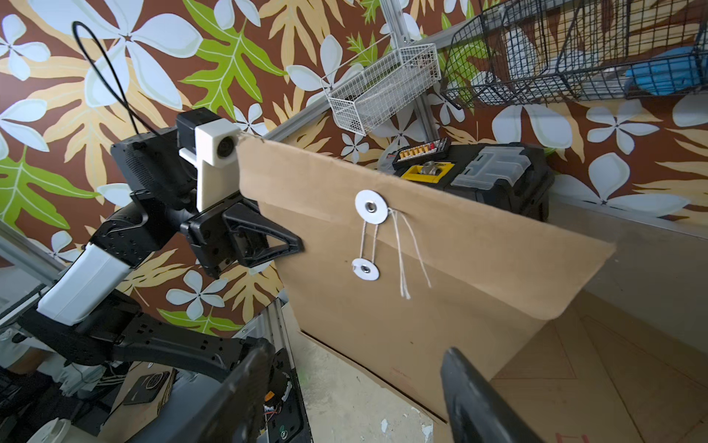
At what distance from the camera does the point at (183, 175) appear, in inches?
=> 11.0 inches, roughly.
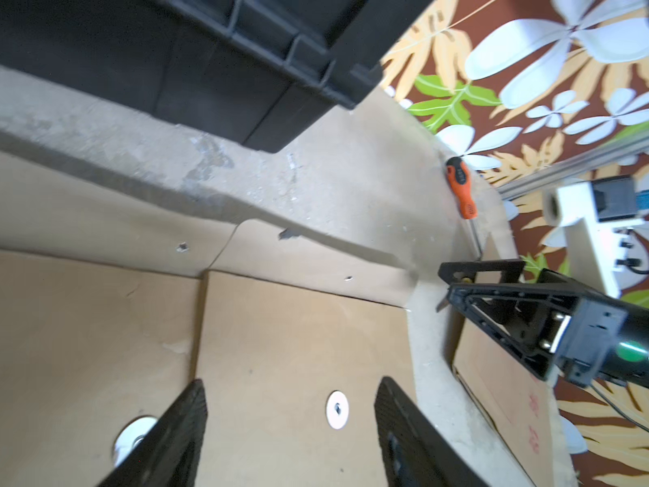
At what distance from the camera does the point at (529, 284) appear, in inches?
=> 8.9 inches, roughly.
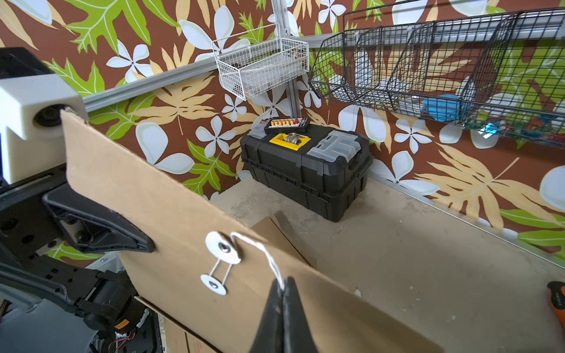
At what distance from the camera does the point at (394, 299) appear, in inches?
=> 15.8 inches, roughly.
